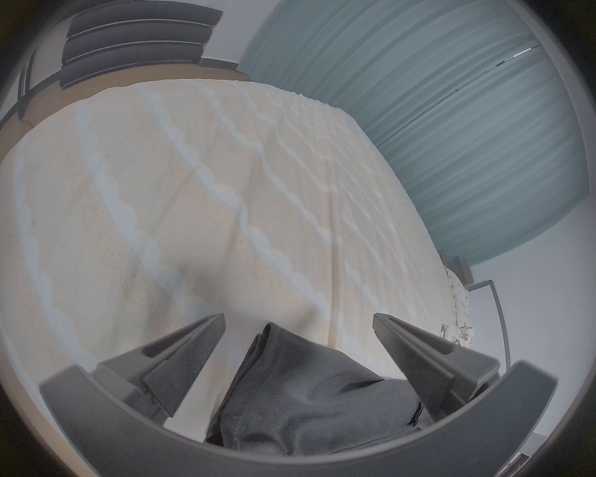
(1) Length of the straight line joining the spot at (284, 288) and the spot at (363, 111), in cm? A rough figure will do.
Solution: About 152 cm
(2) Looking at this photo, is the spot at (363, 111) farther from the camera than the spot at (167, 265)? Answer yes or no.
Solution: Yes
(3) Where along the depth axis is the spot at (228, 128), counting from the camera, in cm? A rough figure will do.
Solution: About 17 cm
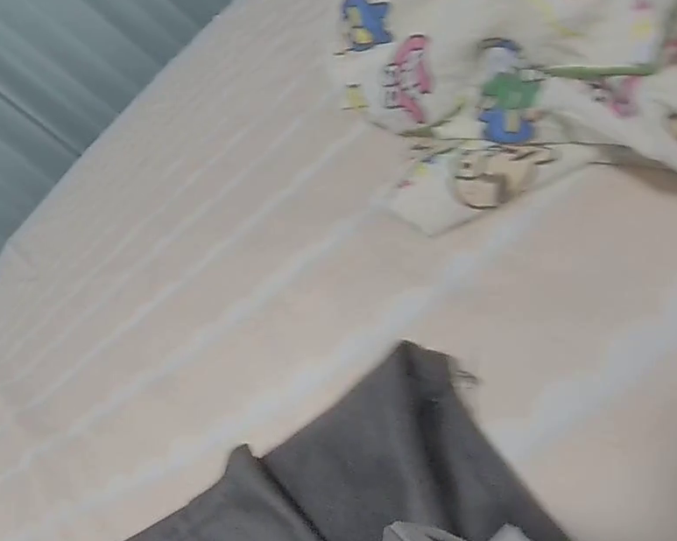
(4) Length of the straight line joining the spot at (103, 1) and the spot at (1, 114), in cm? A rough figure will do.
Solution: About 51 cm
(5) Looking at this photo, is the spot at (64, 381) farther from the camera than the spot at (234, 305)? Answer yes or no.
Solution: Yes
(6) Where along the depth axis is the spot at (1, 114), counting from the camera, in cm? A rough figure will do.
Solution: About 119 cm
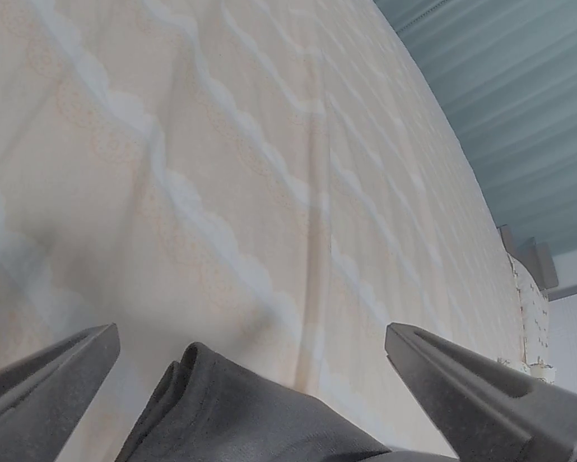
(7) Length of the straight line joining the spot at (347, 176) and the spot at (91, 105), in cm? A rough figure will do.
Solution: About 21 cm
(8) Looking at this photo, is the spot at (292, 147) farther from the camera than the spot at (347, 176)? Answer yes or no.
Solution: No
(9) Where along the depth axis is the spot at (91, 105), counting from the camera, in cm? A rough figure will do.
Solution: About 11 cm
